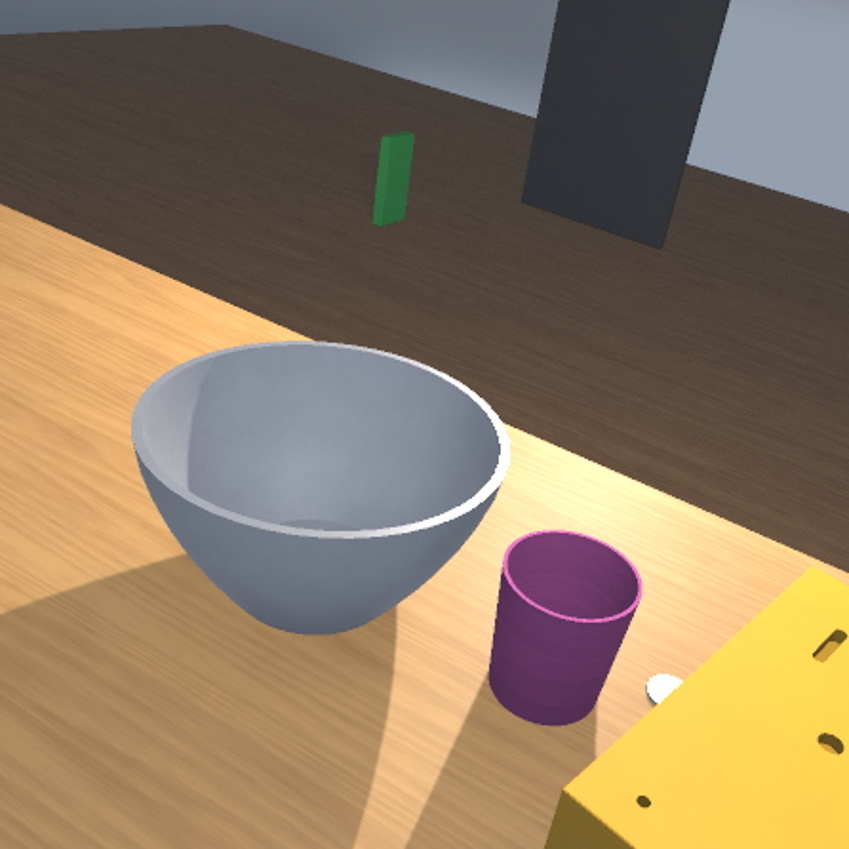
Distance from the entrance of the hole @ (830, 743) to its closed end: 6 mm
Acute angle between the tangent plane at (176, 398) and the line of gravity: 11 deg
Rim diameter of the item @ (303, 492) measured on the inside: 166 mm
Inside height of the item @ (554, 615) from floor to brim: 66 mm
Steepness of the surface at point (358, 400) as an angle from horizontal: 70 deg
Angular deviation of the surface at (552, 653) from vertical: 4 deg
